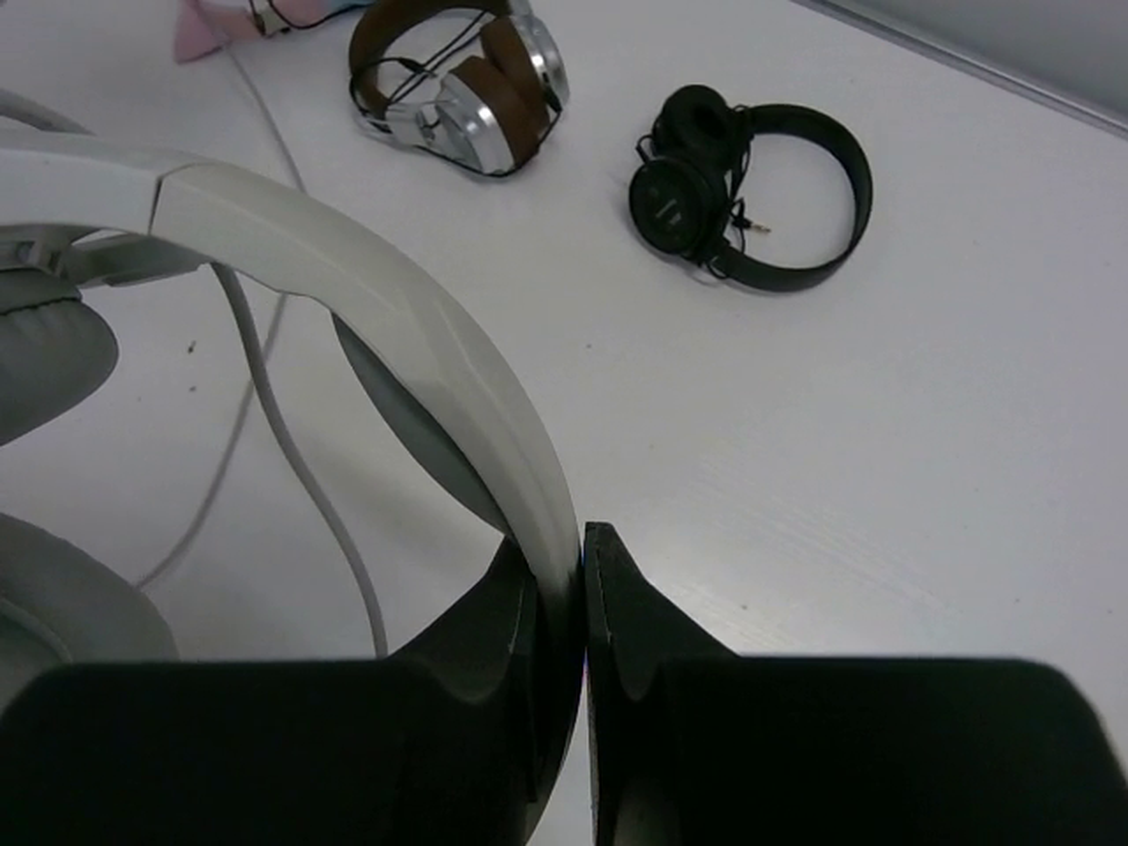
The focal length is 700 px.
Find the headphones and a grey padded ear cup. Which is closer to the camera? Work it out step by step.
Headphones: pixel (490, 115), depth: about 47.3 cm
Grey padded ear cup: pixel (67, 608), depth: about 18.3 cm
Comparison: 18.3 < 47.3
Closer: grey padded ear cup
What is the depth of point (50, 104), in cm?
56.6
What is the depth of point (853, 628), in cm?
43.1
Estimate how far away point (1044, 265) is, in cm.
49.8
